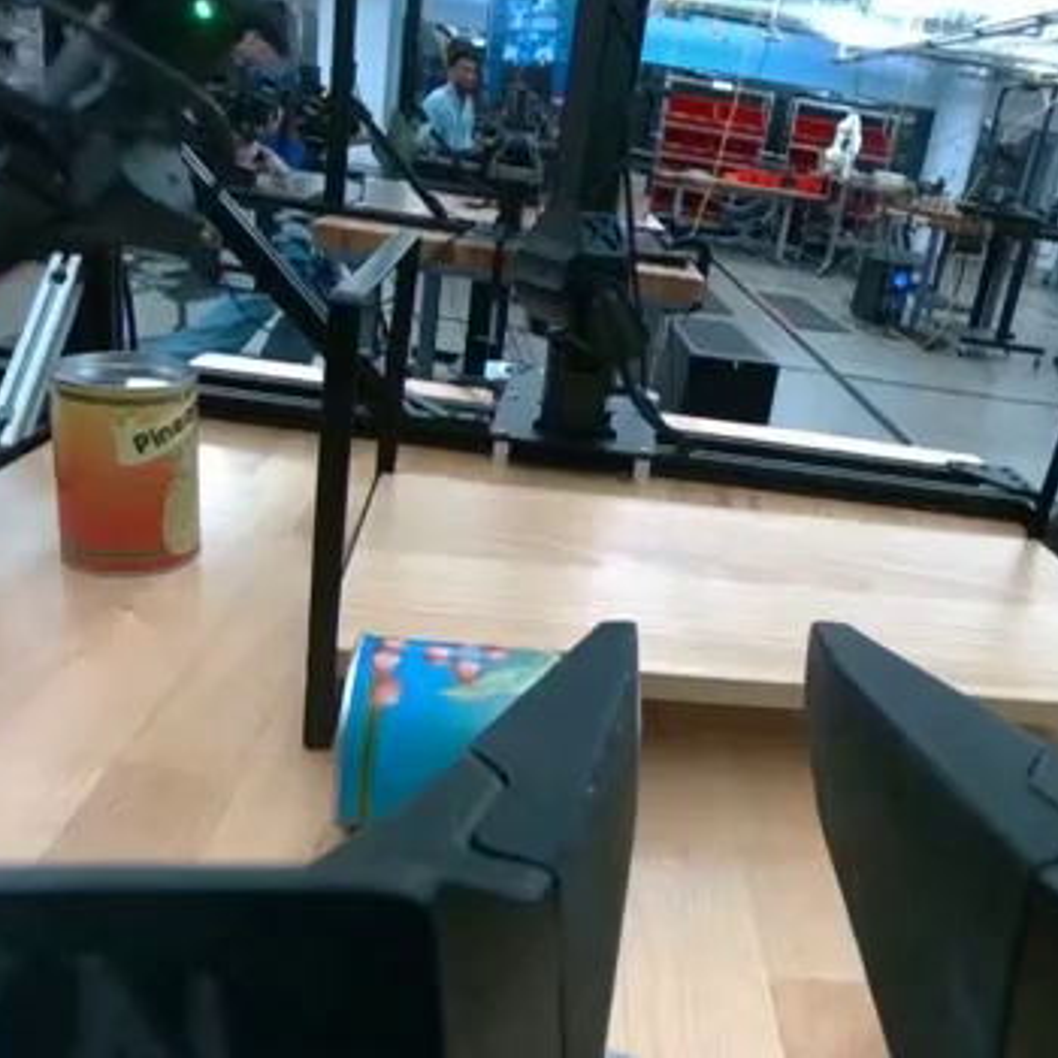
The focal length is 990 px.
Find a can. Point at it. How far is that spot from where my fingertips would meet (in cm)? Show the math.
Where the fingertips would meet: pixel (741, 687), depth ~ 10.9 cm
Can: pixel (119, 391), depth ~ 45.8 cm
Ahead = object depth - fingertip depth = 45.8 - 10.9 = 34.9 cm
Right of the fingertips ~ -25.6 cm
Down from the fingertips ~ -7.8 cm
Distance = sqrt(ahead**2 + right**2 + down**2) = sqrt(34.9**2 + (-25.6)**2 + (-7.8)**2) = 44.0 cm
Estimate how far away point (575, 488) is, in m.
0.704
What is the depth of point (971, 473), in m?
0.831
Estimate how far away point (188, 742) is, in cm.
38.2
